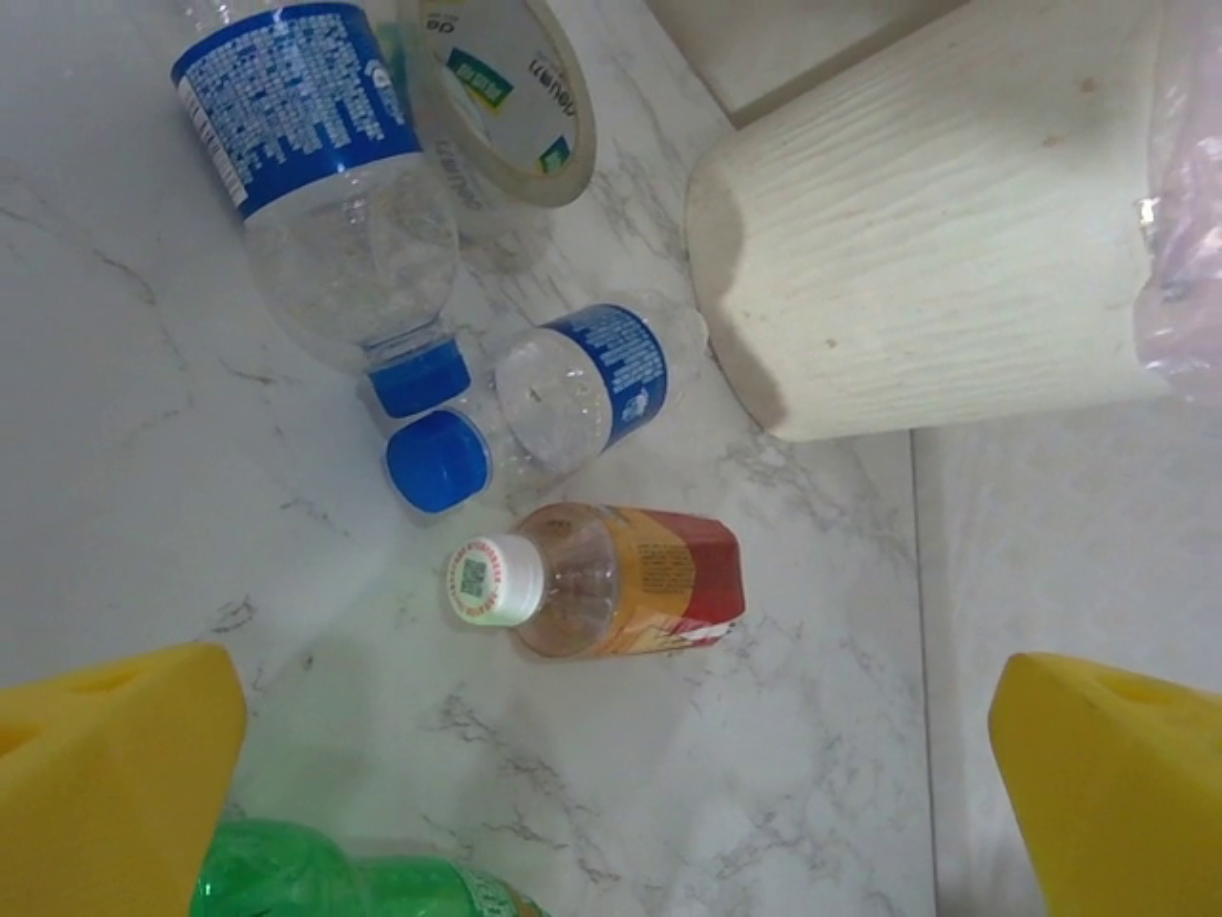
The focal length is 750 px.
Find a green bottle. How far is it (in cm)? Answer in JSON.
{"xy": [264, 868], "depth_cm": 16.0}
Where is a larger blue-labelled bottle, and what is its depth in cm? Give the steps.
Location: (281, 81)
Edges: (232, 198), (409, 122)
Apparent size = √((409 - 232)² + (198 - 122)²) = 193 px
Actual size ≈ 5.4 cm
Depth = focal length × actual size / apparent size = 750 × 5.4 / 193 = 21.0 cm
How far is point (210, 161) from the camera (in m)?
0.225
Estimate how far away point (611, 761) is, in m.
0.325
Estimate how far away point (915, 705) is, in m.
0.661
